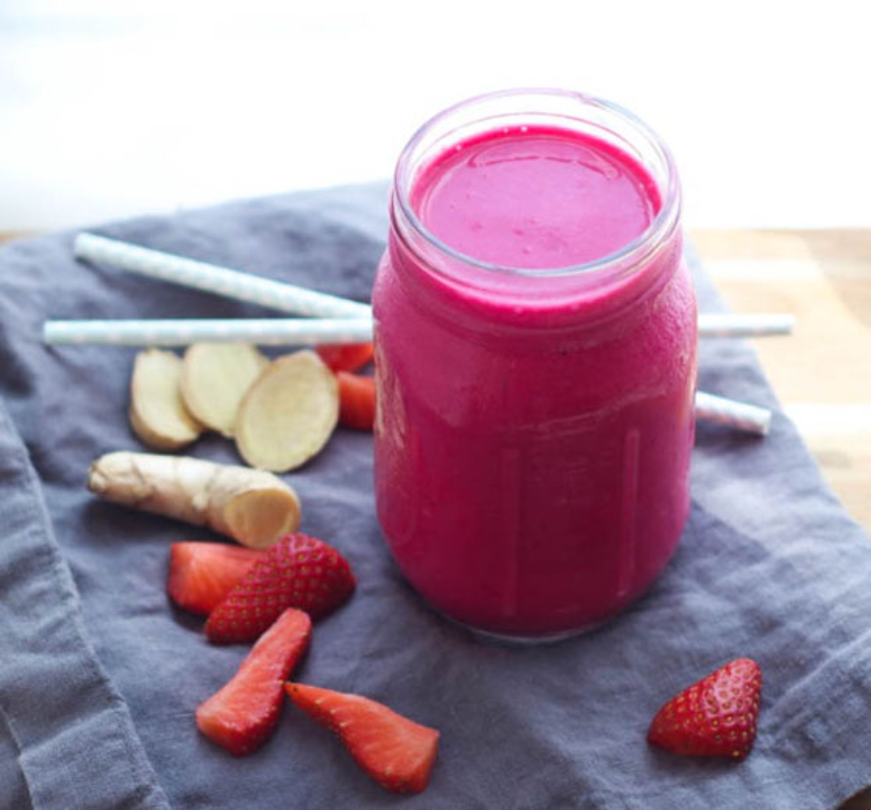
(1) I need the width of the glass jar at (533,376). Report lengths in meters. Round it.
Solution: 0.07
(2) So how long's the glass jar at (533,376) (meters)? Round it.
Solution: 0.13
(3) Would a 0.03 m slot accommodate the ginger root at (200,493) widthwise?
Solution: Yes
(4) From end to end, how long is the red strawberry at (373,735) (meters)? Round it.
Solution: 0.04
